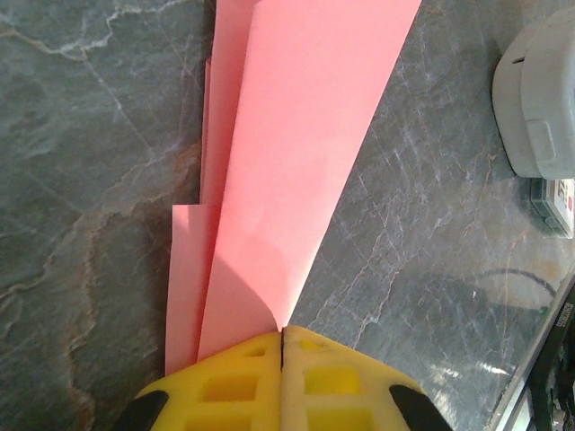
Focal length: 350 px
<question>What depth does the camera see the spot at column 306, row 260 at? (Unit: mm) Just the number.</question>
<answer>102</answer>
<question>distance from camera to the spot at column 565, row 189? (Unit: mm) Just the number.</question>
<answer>293</answer>
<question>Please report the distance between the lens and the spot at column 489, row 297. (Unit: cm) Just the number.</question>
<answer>20.5</answer>
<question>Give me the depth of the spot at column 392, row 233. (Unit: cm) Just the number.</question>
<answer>13.8</answer>
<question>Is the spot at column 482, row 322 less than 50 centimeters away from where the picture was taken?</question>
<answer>Yep.</answer>
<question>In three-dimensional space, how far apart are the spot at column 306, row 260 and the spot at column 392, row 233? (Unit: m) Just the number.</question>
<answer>0.051</answer>
